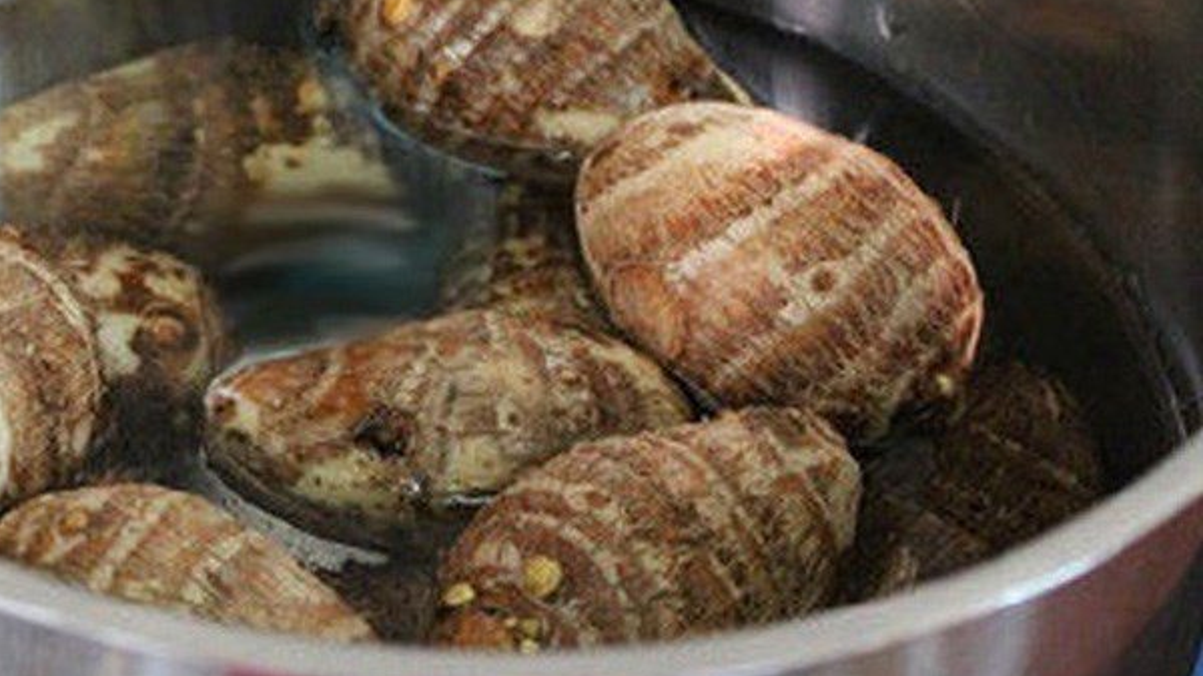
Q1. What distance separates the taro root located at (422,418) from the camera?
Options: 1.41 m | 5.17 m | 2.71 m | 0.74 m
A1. 0.74 m

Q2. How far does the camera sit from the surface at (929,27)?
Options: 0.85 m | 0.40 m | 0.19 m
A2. 0.85 m

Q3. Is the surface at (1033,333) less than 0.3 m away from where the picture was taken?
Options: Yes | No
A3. No

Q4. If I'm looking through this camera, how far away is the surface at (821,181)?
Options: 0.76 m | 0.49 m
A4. 0.76 m

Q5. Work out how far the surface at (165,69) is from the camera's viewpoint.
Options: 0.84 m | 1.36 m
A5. 0.84 m

